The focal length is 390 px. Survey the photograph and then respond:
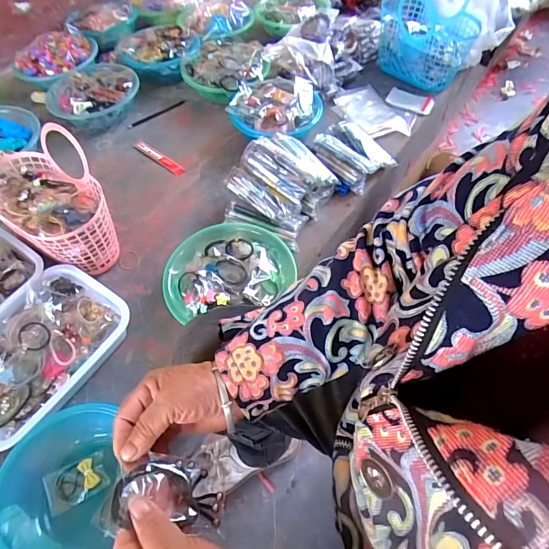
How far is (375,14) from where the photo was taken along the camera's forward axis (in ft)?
4.637

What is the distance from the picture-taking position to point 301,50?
107.7 cm

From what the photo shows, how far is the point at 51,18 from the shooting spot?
1364 mm

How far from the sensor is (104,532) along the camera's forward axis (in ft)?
1.886

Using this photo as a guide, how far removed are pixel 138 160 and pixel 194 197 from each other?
218 millimetres

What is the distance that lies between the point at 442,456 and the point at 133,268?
0.772 metres

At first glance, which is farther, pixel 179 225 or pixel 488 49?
pixel 488 49

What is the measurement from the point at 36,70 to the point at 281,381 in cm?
127.9

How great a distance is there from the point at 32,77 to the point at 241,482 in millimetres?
1241

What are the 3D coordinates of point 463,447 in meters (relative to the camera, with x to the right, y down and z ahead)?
(0.068, 0.062, 0.141)

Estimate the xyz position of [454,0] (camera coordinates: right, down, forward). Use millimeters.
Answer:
(534, -815, 1173)

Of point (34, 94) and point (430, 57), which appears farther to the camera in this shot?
point (34, 94)

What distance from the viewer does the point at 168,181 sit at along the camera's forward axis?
3.145 ft

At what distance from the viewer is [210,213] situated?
911mm

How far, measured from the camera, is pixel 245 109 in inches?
38.47

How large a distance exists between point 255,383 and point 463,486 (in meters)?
0.222

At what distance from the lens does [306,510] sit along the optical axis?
2.411ft

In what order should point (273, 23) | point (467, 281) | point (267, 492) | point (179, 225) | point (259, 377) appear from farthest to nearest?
point (273, 23), point (179, 225), point (267, 492), point (259, 377), point (467, 281)

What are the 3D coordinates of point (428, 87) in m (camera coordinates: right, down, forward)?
(0.431, -0.524, 1.104)

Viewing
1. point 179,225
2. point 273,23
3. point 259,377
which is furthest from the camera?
point 273,23

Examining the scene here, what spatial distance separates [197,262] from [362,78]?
31.03 inches

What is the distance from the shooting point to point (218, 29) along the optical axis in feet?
4.039

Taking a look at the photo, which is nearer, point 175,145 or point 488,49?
point 175,145
